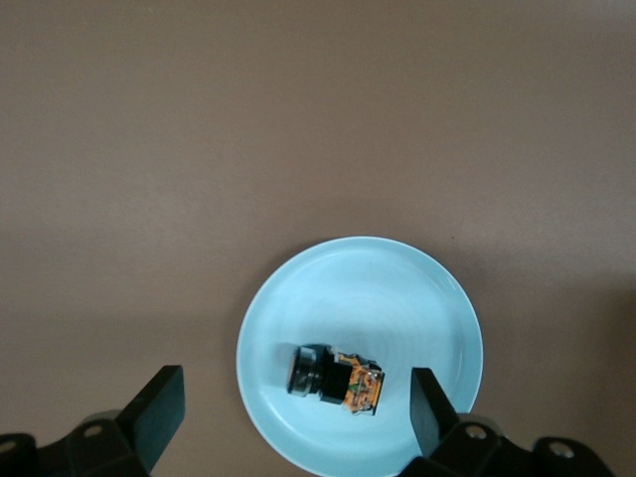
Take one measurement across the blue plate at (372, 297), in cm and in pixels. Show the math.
Actual size ~ 18.5 cm
Opposite edges: (263, 437), (449, 273)
Apparent size = sqrt((449 - 263)**2 + (437 - 273)**2) = 248 px
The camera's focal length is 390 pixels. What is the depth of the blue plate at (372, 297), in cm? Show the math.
Depth = focal length * actual size / apparent size = 390 * 18.5 / 248 = 29.1 cm
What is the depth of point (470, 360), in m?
0.30
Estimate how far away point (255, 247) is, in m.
0.30
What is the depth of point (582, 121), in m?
0.31
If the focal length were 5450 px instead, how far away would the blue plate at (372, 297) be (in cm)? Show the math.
Depth = focal length * actual size / apparent size = 5450 * 18.5 / 248 = 406.6 cm
